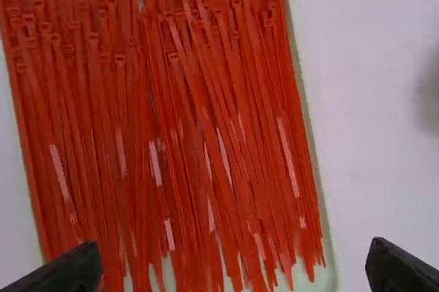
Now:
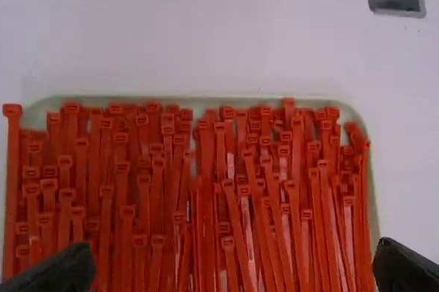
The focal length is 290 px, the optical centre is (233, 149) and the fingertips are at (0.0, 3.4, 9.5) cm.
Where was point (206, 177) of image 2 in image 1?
[150, 10]
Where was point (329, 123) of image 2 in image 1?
out of view
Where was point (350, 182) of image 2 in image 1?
[269, 8]
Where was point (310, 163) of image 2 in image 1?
out of view
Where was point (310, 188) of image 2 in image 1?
[235, 14]
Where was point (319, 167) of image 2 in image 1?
out of view
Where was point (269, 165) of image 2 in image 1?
out of view
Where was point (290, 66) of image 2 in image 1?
out of view
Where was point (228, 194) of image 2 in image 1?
[169, 22]
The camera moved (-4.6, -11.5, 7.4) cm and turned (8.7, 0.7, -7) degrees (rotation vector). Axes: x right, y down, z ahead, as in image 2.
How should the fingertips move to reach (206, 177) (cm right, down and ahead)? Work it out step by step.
Match in image 1: (150, 10)
Lens distortion: small
Corrected for the turn = (150, 10) rotated by (-8.7, -0.7, 7) degrees = (165, 52)
Parallax in y = 52 - 177 = -125 px
Pixels from centre = 52 - 149 = -97 px
Depth = (focal length * move down - pixels from centre * move ahead) / parallax = (290 * (-11.5) - (-97) * 7.4) / (-125) = (-3335 - (-717.8)) / (-125) = -2617.2 / (-125) = 20.9 cm
Right of the camera = (x - centre x) * depth / focal length = (206 - 233) * 20.9 / 290 = -1.9 cm
Down from the camera = (y - centre y) * depth / focal length = (177 - 149) * 20.9 / 290 = 2.0 cm
From the fingertips = (right, down, depth) - fingertips = (-1.9, 2.0, 20.9) - (0.0, 3.4, 9.5) = (-1.9, -1.4, 11.4) cm
Between the fingers? no
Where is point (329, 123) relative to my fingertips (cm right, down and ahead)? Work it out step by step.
Match in image 1: out of view, so can't triangulate
Estimated depth ~ 23.1 cm
Right of the camera = (x - centre x) * depth / focal length = (329 - 233) * 23.1 / 290 = 7.6 cm
Down from the camera = (y - centre y) * depth / focal length = (123 - 149) * 23.1 / 290 = -2.1 cm
From the fingertips = (right, down, depth) - fingertips = (7.6, -2.1, 23.1) - (0.0, 3.4, 9.5) = (7.6, -5.5, 13.6) cm
Between the fingers? no
